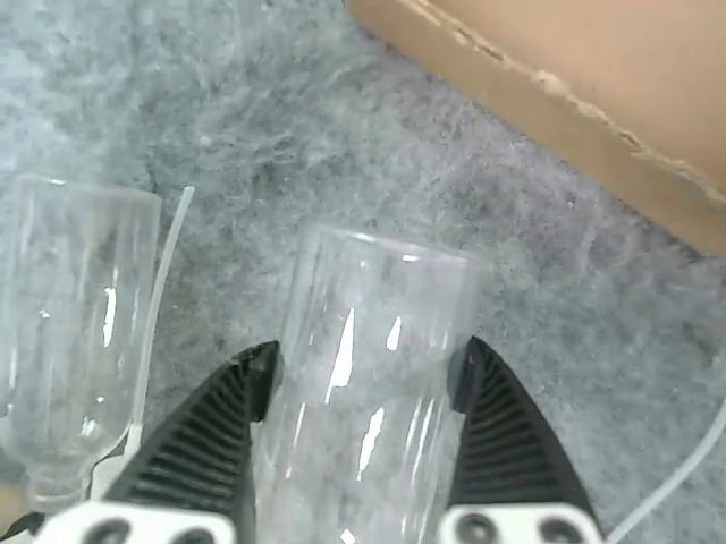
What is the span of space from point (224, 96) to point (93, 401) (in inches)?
5.05

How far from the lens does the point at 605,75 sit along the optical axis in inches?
7.63

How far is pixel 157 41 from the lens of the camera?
20.2cm

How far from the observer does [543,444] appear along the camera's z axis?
95mm

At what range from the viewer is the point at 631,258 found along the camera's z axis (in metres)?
0.19

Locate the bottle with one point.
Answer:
(376, 316)

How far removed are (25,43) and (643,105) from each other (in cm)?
24.4

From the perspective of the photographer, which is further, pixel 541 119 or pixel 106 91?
pixel 106 91

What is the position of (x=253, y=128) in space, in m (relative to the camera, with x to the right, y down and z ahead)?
(-0.047, -0.056, 0.199)

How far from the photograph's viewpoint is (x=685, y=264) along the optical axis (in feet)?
0.63

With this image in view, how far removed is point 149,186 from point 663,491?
225 millimetres

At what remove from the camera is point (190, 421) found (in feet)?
0.32

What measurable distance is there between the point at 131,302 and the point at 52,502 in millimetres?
81

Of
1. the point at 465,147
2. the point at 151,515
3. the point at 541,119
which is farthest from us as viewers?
the point at 465,147

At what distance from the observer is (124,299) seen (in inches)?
7.85

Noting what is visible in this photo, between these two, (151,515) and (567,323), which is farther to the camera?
(567,323)

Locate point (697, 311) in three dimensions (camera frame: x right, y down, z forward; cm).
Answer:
(12.0, 1.4, 19.0)

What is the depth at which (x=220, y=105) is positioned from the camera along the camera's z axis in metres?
0.20
